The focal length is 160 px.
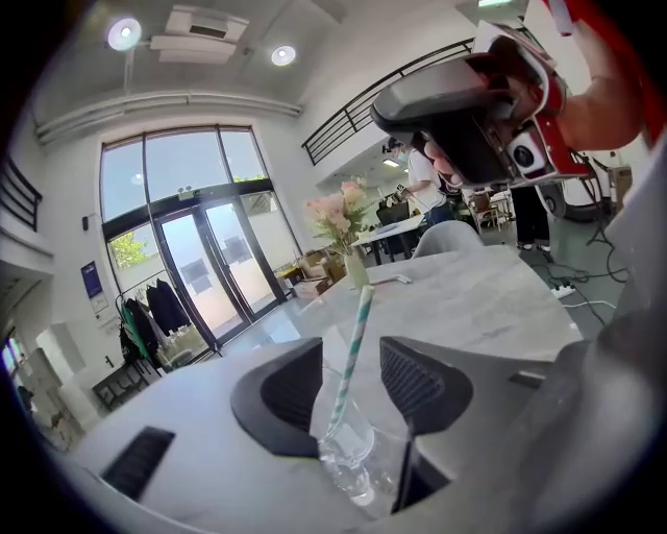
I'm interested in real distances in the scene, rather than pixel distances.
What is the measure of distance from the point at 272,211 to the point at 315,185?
5.037 feet

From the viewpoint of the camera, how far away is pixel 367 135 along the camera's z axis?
288.4cm

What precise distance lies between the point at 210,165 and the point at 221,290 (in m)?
2.674

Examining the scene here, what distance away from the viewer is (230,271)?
108.75 inches

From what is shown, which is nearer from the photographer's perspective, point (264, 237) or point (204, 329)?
point (204, 329)

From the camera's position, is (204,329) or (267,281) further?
(267,281)

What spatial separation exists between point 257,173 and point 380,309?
13.634 feet

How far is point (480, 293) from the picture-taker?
1.106 feet

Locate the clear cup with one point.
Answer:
[351, 462]

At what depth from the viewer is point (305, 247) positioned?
12.337 feet

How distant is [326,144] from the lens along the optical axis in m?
3.617

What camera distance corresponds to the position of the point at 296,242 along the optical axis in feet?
12.431

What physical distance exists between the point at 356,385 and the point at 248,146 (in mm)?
4807

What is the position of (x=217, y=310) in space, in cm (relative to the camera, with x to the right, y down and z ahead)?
(-228.1, 82.2, 252.1)

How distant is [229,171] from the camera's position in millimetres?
2753

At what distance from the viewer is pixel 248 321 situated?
9.413 ft

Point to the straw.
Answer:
(364, 308)

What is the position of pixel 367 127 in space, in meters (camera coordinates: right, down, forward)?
(0.665, -3.099, 2.798)
